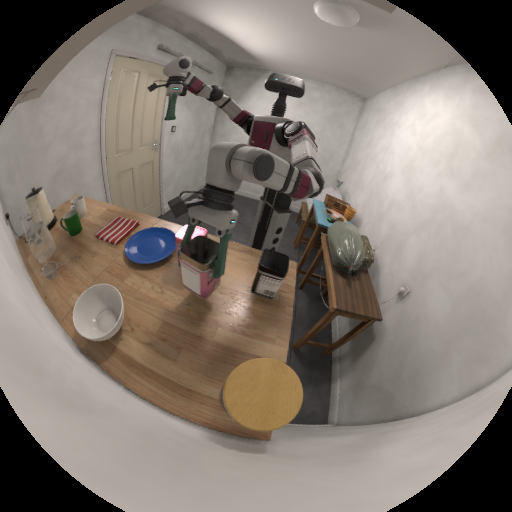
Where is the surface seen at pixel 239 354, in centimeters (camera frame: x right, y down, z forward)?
(-3.8, 22.5, 35.1)

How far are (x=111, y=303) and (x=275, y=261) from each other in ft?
1.480

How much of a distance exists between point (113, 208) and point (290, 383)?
3.270ft

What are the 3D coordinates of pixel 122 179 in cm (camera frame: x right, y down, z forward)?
(-133.9, -76.7, 125.3)

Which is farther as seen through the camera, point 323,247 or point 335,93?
point 335,93

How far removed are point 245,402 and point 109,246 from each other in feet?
2.155

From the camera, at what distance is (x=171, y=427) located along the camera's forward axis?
131 mm

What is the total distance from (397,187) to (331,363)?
1.529 meters

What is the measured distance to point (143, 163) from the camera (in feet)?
4.728

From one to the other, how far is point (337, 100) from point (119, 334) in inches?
136.18

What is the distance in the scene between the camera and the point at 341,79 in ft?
4.158

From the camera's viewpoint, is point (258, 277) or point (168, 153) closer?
point (258, 277)

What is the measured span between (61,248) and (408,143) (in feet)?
7.368

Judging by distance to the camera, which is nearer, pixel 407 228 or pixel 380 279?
pixel 407 228

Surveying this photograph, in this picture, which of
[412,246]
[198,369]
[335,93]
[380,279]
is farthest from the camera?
[335,93]

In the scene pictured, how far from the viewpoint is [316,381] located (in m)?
1.029

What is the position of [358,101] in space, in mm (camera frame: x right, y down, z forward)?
(1659, -2501, 1638)

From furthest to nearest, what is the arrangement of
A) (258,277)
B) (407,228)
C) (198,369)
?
(407,228) → (258,277) → (198,369)

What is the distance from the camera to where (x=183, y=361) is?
30.6cm

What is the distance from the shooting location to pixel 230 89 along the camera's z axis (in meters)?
1.965

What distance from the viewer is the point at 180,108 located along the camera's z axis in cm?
148.9

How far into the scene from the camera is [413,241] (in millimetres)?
743

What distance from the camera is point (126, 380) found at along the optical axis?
226mm
